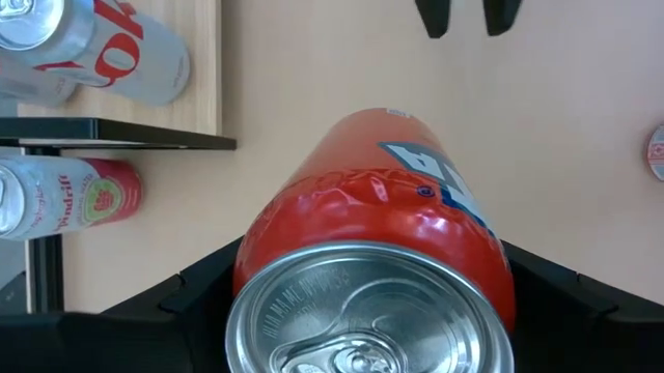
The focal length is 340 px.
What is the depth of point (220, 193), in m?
0.347
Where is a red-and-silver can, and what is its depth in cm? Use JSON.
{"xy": [375, 286], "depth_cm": 6.2}
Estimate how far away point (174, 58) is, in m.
0.268
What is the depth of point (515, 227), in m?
0.323
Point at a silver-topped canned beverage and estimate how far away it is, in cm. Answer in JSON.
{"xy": [356, 307], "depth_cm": 6.4}
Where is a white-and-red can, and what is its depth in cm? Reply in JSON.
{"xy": [65, 195], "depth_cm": 25.9}
